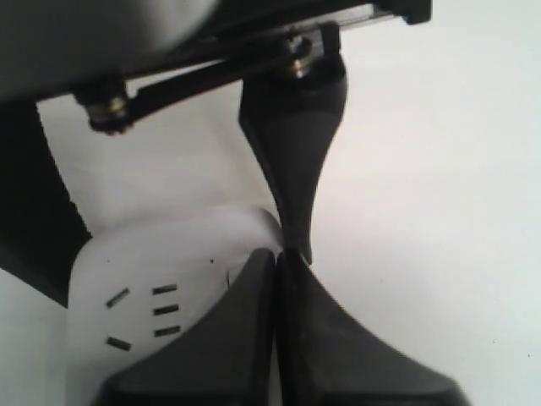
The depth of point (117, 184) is 17.0 cm.
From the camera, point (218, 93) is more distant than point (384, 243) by 3.5 cm.
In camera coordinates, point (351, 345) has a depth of 6.9 cm.
